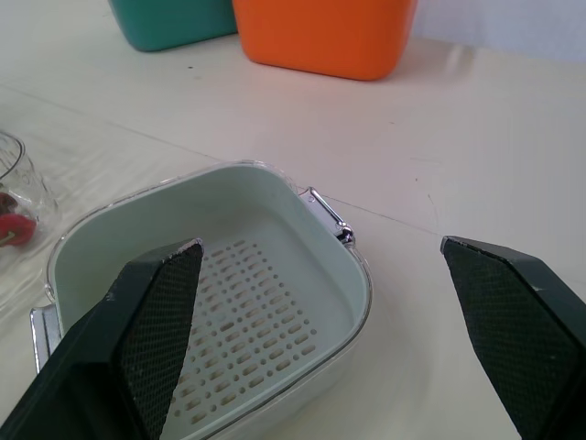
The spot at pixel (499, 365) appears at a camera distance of 7.6 cm.
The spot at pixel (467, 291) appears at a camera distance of 9.0 cm.
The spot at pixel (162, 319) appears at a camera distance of 7.0 cm.
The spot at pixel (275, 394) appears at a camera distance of 14.4 cm.
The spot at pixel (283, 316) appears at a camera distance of 23.2 cm.
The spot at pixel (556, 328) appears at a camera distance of 5.9 cm.
